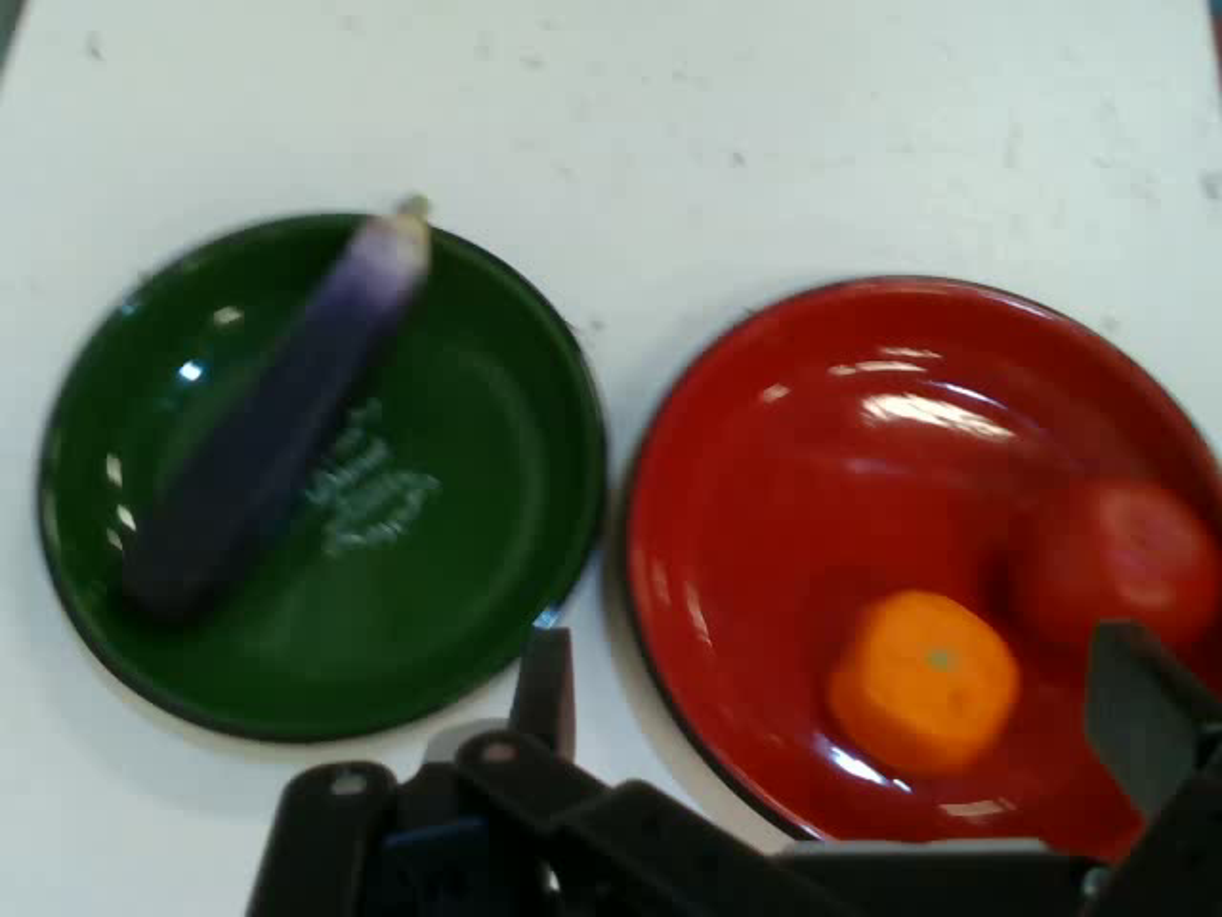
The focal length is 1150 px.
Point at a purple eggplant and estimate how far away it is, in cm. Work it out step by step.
Location: (235, 486)
Edge pixels: (143, 611), (429, 229)
Size in pixels = sqrt((429 - 143)^2 + (611 - 229)^2) = 477 px
Physical size: about 18.6 cm
Depth = focal length * physical size / size in pixels = 1150 * 18.6 / 477 = 44.8 cm
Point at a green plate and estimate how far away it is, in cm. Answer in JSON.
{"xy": [443, 526], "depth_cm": 47.3}
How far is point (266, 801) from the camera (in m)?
0.434
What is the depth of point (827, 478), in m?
0.482
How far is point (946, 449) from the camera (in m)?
0.488
